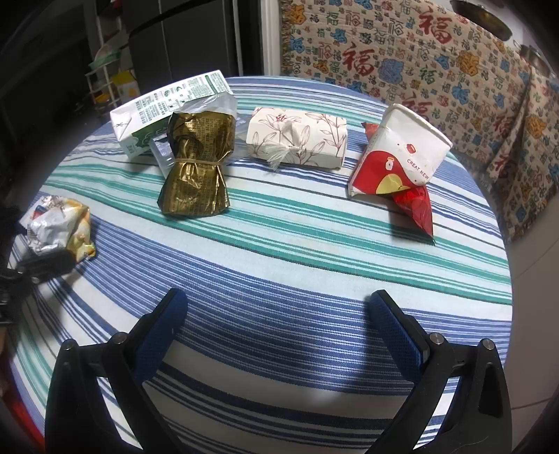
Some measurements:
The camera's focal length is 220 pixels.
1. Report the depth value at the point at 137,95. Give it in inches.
I'd say 46 in.
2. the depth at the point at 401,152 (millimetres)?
It's roughly 128 mm from the lens.
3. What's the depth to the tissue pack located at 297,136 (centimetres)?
Looks like 16 cm.
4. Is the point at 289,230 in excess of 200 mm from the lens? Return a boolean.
false
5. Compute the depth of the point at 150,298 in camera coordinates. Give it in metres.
Around 0.11 m.
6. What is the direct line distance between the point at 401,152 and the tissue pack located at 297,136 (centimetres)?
That's roughly 8 cm.
